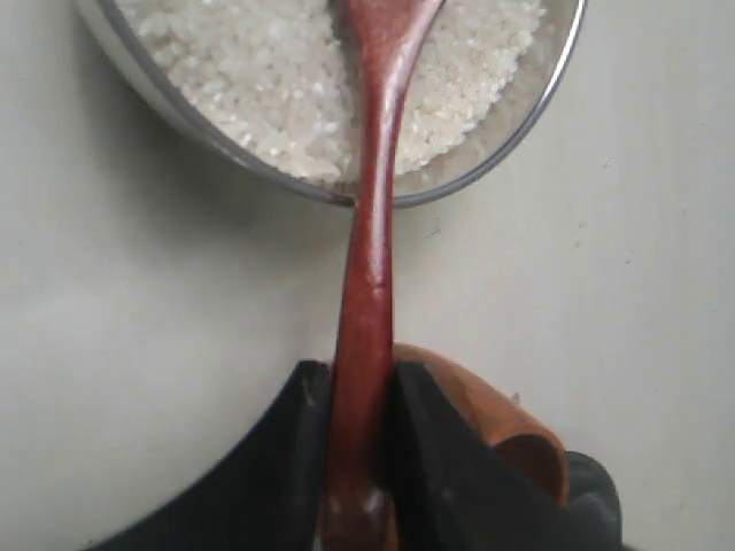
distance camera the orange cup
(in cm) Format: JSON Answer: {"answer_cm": 18.5}
